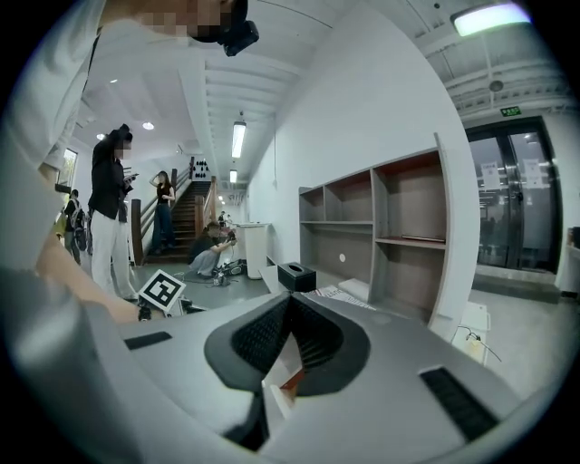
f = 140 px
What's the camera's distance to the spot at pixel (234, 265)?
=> Approx. 209.4 centimetres
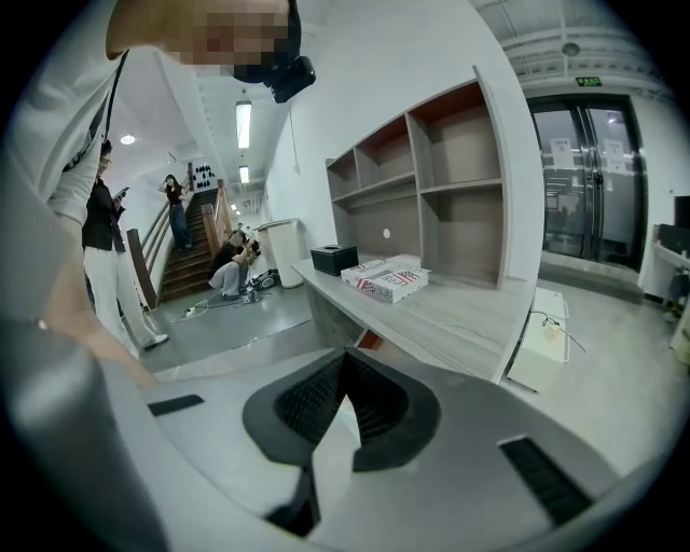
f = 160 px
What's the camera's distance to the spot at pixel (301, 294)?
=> Approx. 170.0 centimetres
